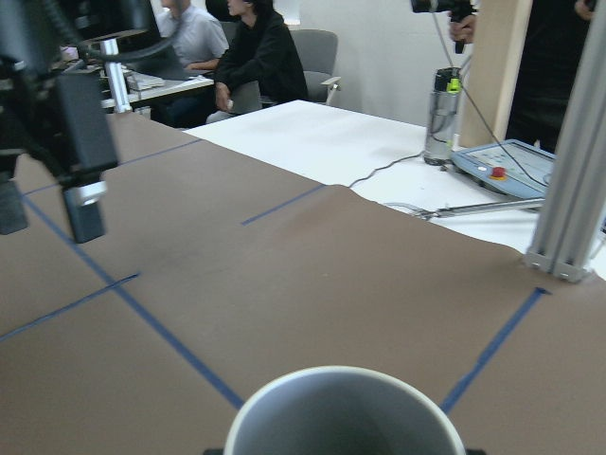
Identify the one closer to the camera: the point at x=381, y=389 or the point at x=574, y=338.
The point at x=381, y=389 is closer to the camera.
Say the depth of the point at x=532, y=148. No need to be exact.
110 centimetres, roughly.
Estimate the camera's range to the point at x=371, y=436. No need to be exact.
It's about 17 centimetres away.
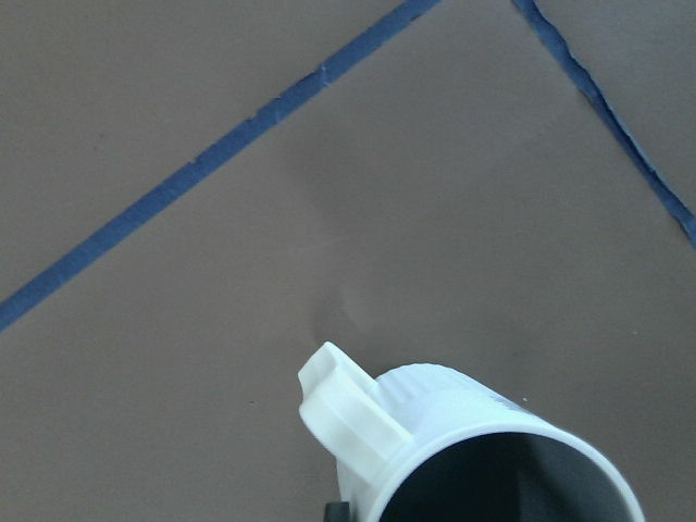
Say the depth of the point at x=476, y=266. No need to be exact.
24 centimetres, roughly.
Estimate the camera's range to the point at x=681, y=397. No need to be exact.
It's about 25 centimetres away.
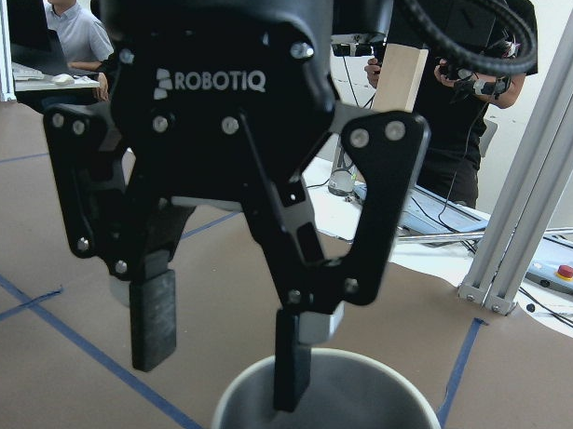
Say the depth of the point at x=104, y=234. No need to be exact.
17 centimetres, roughly.
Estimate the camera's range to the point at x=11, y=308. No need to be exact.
It's about 45 centimetres away.
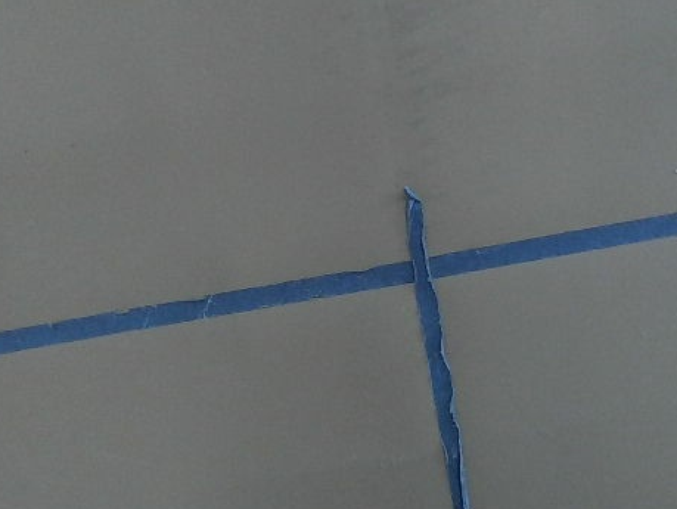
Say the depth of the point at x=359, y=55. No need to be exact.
31 centimetres, roughly.
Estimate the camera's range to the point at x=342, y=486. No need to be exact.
It's about 31 centimetres away.
